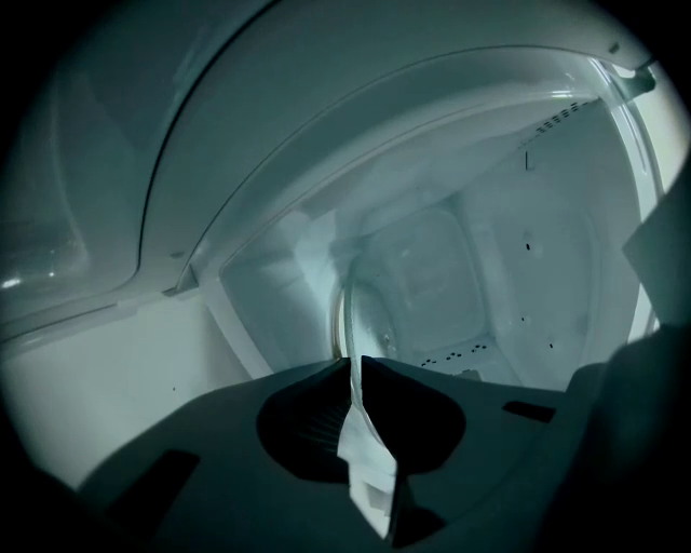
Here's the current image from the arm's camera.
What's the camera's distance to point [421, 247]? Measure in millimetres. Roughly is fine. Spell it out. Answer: Two hundred fifty-seven millimetres
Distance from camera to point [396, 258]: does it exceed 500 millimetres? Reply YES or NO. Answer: NO
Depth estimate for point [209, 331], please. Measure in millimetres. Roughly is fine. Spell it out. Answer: Eighty-eight millimetres
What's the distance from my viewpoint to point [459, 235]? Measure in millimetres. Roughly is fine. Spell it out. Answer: Two hundred thirty-five millimetres
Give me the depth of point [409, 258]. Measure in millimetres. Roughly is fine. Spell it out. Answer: Two hundred sixty-six millimetres
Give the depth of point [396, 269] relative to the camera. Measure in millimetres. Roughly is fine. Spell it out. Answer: Two hundred seventy-four millimetres
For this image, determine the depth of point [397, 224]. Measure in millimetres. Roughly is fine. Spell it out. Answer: Two hundred fifty-two millimetres
